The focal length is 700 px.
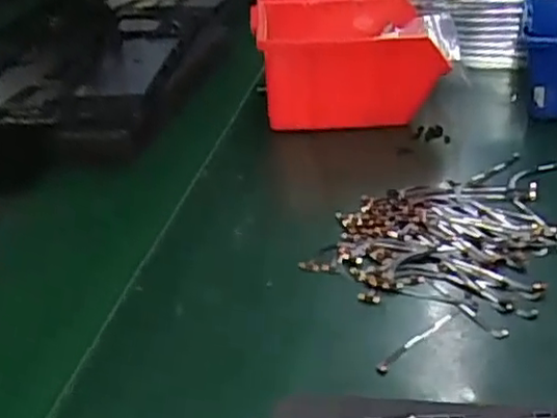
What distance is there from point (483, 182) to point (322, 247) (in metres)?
0.118

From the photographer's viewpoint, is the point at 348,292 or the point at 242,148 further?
the point at 242,148

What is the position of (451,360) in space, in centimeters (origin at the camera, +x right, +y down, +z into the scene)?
(7.6, 6.6, 29.9)

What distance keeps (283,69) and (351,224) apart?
13.4 cm

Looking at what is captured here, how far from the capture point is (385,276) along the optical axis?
358mm

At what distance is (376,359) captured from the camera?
0.314 m

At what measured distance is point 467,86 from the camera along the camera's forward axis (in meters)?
0.549

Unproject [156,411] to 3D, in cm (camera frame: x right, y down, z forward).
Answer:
(-5.3, 8.8, 30.4)

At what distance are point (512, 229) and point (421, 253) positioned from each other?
5.5 cm

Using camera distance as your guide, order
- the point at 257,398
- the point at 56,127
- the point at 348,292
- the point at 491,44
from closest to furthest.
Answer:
the point at 257,398
the point at 348,292
the point at 56,127
the point at 491,44

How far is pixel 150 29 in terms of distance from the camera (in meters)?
0.663

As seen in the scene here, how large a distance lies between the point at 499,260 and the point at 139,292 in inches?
7.33

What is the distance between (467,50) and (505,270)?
0.934ft

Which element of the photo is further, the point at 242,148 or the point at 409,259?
the point at 242,148

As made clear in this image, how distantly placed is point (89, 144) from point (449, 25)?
0.950 ft

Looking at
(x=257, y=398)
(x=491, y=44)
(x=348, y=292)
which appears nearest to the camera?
(x=257, y=398)

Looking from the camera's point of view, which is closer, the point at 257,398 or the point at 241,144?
the point at 257,398

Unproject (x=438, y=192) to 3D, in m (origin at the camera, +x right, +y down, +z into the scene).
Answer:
(0.098, -0.010, 0.427)

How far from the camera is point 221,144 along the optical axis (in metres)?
0.533

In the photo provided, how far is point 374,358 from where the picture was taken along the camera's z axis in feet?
1.031

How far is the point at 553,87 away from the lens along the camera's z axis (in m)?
0.482

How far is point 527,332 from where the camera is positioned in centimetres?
31.2

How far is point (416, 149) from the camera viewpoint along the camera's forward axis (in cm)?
49.3
